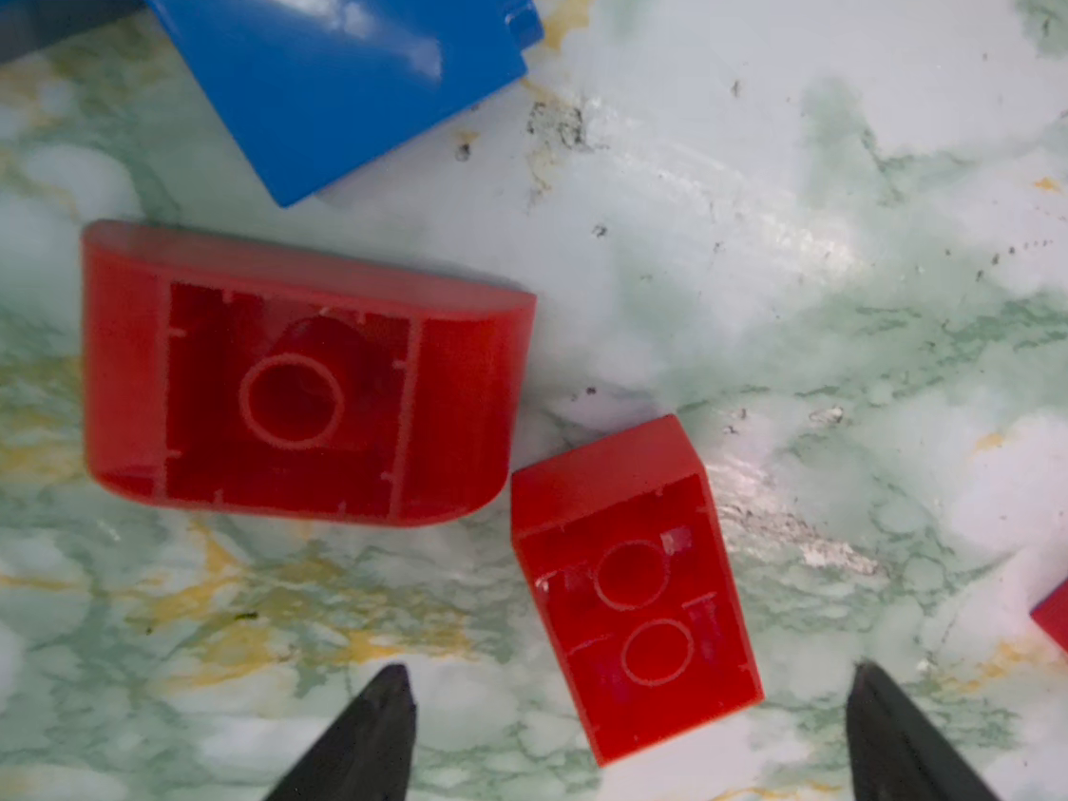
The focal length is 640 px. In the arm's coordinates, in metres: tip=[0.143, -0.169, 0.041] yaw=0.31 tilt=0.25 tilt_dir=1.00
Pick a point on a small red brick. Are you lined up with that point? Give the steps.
Small red brick: pixel (639, 595)
Spot straight below the gripper: (599, 615)
Error right in the picture ≈ 0.007 m
Error up in the picture ≈ 0.004 m
Picture right, in the arm's axes = (cos(yaw), sin(yaw)) = (cos(0.31), sin(0.31)) = (0.952, 0.305)
Picture up, in the arm's axes = (-sin(yaw), cos(yaw)) = (-0.305, 0.952)
Move = error right × picture right + error up × picture up = 0.007 × (0.952, 0.305) + 0.004 × (-0.305, 0.952) = (0.005, 0.006) m
Goal = tip + move = (0.143, -0.169) + (0.005, 0.006) = (0.148, -0.163) m
Length of the move = √(0.005² + 0.006²) = 0.008 m
Lined up (within 0.02 m)? 0.008 < 0.02, so yes
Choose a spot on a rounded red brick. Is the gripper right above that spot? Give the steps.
Rounded red brick: pixel (297, 376)
Spot straight below the gripper: (599, 615)
Error right in the picture ≈ -0.044 m
Error up in the picture ≈ 0.044 m
Picture right, in the arm's axes = (cos(yaw), sin(yaw)) = (cos(0.31), sin(0.31)) = (0.952, 0.305)
Picture up, in the arm's axes = (-sin(yaw), cos(yaw)) = (-0.305, 0.952)
Move = error right × picture right + error up × picture up = -0.044 × (0.952, 0.305) + 0.044 × (-0.305, 0.952) = (-0.055, 0.028) m
Goal = tip + move = (0.143, -0.169) + (-0.055, 0.028) = (0.088, -0.141) m
Length of the move = √((-0.055)² + 0.028²) = 0.062 m
Lined up (within 0.02 m)? 0.062 ≥ 0.02, so no
